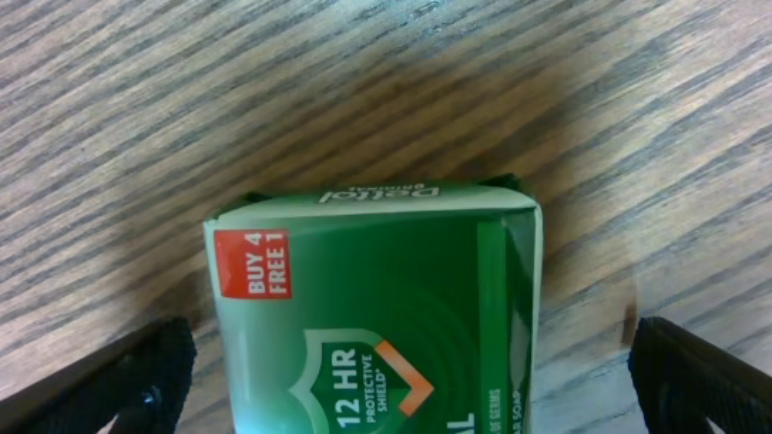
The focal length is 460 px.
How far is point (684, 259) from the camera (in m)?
0.101
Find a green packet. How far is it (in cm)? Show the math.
Position in the image: (375, 278)
Opposite edges: (217, 305), (537, 305)
Size in pixels = 537 - 217 = 320 px
Physical size ~ 5.3 cm
Distance = focal length * physical size / size in pixels = 460 * 5.3 / 320 = 7.6 cm
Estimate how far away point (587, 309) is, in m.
0.103
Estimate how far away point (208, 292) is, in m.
0.104
